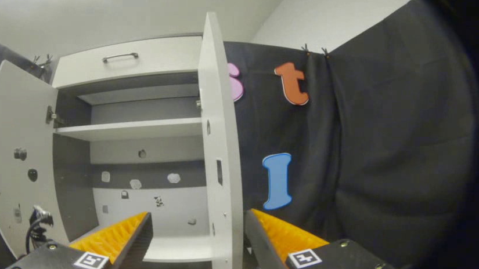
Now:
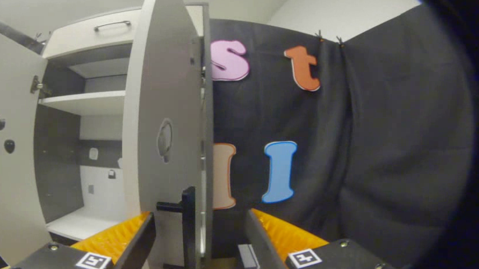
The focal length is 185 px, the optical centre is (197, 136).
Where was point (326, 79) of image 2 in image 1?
[314, 92]
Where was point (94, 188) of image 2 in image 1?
[108, 207]
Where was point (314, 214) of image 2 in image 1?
[313, 216]
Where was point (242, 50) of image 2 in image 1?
[236, 72]
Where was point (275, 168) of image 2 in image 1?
[273, 179]
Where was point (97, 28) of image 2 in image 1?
[105, 59]
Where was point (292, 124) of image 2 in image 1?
[285, 138]
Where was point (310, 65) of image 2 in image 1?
[299, 80]
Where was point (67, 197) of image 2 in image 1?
[83, 217]
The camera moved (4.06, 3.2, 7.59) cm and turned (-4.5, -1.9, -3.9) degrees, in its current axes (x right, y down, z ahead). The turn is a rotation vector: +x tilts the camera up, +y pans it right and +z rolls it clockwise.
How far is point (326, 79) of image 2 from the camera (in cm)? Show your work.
In image 1: (314, 92)
Lens distortion: too large to triangulate
Depth by eye ≈ 72.1 cm
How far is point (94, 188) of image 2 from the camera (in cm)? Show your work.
In image 1: (108, 207)
Lens distortion: too large to triangulate
Depth by eye ≈ 67.9 cm
